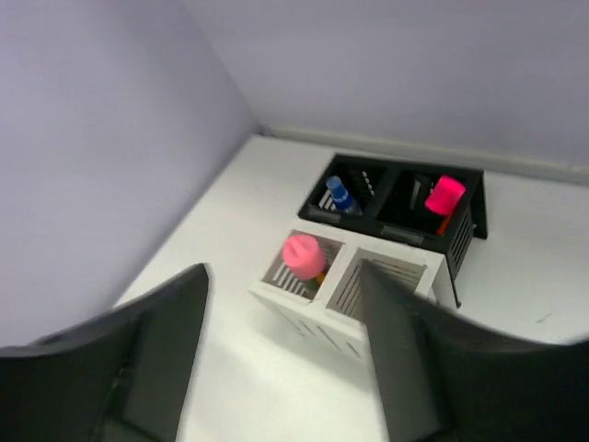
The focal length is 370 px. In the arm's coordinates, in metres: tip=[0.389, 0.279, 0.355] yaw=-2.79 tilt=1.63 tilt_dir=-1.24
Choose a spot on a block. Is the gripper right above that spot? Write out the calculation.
Block: at (304, 257)
Spot straight below the gripper: below the image
Gap right in the image ≈ -0.061 m
Gap up in the image ≈ 0.147 m
Image right, in the arm's axes = (cos(yaw), sin(yaw)) = (cos(-2.79), sin(-2.79)) = (-0.939, -0.344)
Image up, in the arm's axes = (-sin(yaw), cos(yaw)) = (0.344, -0.939)
Move = gap right × image right + gap up × image up = -0.061 × (-0.939, -0.344) + 0.147 × (0.344, -0.939) = (0.108, -0.117) m
New position = tip + move = (0.389, 0.279) + (0.108, -0.117) = (0.497, 0.162) m
Distance to move = √(0.108² + (-0.117)²) = 0.159 m
Lined up (within 0.02 m)? 0.159 ≥ 0.02, so no
